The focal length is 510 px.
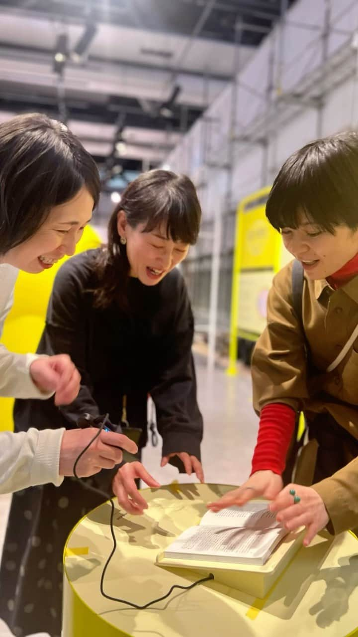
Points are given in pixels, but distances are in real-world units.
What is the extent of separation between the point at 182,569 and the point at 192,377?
22.8 inches

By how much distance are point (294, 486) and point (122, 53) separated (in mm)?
7534

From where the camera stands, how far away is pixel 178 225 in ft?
3.74

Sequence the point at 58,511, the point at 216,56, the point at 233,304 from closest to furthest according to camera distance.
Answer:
the point at 58,511 < the point at 233,304 < the point at 216,56

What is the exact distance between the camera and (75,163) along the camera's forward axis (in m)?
0.83

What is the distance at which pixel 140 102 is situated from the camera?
28.6 ft

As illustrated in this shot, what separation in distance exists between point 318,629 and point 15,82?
31.0 ft

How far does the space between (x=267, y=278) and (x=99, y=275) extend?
3.44 meters

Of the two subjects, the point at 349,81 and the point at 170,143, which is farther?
the point at 170,143

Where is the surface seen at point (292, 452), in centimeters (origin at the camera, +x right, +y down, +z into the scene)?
(26, 31, 117)

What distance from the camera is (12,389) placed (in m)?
0.98

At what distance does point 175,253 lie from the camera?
3.90 feet

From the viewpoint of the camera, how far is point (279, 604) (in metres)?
0.76

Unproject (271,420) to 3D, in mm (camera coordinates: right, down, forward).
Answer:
(189, 209, 1053)

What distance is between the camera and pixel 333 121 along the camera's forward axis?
188 inches

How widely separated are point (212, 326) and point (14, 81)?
18.9ft

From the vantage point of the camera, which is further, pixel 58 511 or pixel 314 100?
pixel 314 100

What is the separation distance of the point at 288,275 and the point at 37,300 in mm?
1130

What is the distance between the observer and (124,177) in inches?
459

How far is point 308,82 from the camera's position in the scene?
478 centimetres

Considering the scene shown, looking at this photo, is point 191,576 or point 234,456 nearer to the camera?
point 191,576

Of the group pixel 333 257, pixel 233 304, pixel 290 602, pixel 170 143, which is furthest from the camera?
pixel 170 143

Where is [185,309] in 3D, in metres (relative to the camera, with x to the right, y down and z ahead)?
(0.02, -0.02, 1.35)
